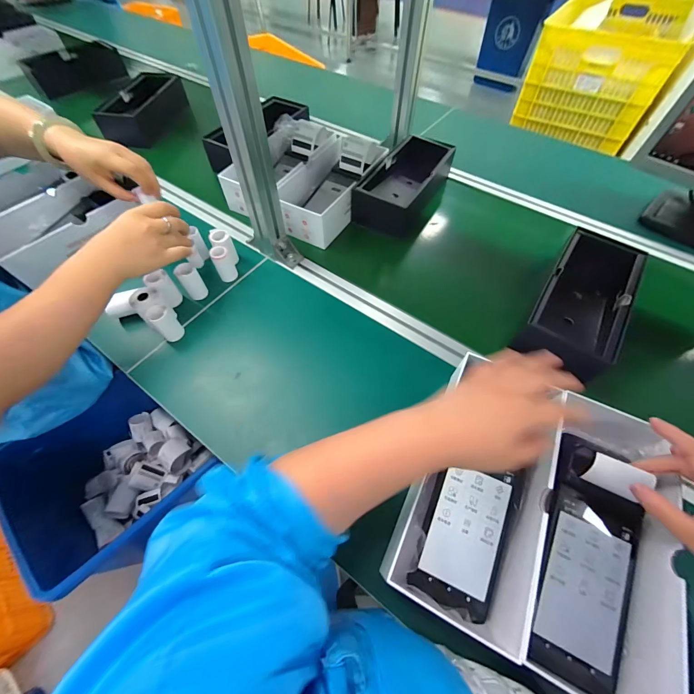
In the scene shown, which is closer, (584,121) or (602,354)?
(602,354)

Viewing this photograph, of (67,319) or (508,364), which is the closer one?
(508,364)

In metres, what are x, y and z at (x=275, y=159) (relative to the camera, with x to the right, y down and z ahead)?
(-0.161, -0.420, 0.687)

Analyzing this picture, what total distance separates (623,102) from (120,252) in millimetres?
1726

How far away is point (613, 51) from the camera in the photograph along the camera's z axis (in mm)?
1065

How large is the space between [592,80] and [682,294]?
3.519 ft

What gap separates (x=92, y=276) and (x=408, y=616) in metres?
0.512

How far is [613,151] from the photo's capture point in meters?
1.299

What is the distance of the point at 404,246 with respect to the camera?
0.658 meters

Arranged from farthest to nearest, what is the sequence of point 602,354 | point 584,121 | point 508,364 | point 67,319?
point 584,121 > point 602,354 > point 67,319 > point 508,364

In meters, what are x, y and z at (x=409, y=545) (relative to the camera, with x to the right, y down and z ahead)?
(0.067, 0.211, 0.326)

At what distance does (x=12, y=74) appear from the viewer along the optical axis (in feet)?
3.293

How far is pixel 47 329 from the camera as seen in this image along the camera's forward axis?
1.137ft

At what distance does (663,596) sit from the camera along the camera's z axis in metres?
0.283

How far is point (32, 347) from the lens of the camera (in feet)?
1.117

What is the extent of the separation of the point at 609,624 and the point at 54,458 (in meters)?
0.909

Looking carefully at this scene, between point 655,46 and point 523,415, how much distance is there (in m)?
1.532

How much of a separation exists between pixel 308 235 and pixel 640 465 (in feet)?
1.875

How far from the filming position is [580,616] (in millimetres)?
294

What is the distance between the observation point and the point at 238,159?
0.429 meters

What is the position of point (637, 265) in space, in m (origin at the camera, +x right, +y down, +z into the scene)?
(0.459, -0.129, 0.485)

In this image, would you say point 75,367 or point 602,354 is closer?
point 602,354

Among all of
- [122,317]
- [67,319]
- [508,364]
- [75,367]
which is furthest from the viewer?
[75,367]
